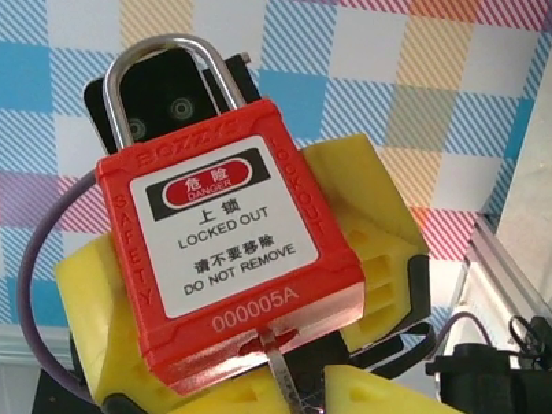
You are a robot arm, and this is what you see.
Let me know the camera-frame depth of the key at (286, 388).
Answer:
0.083 metres.
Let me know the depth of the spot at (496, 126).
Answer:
0.714 metres.
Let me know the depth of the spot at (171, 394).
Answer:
0.126 metres.
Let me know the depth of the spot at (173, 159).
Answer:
0.104 metres.
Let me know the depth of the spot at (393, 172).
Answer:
0.745 metres.
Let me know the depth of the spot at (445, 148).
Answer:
0.729 metres.
